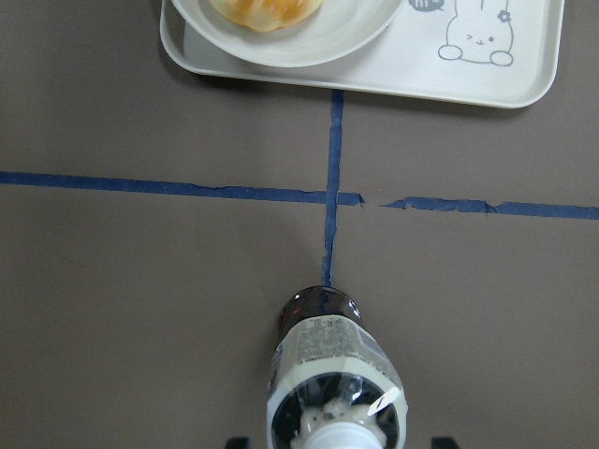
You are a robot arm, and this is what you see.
[request] the camera and point (x=572, y=247) less than 50 centimetres apart? Return a boolean.
[reply] true
[request] For the log: distance between point (x=444, y=137) and point (x=115, y=240) in centimetres? Roughly is fine. Digits only.
[reply] 28
[request] In this picture, how far from the camera is point (x=293, y=309) in centimetres? Roughly is fine. Digits only.
[reply] 32
[request] For this image, determine the depth of point (x=217, y=396). Use centimetres. Roughly is fine. Digits only.
[reply] 36
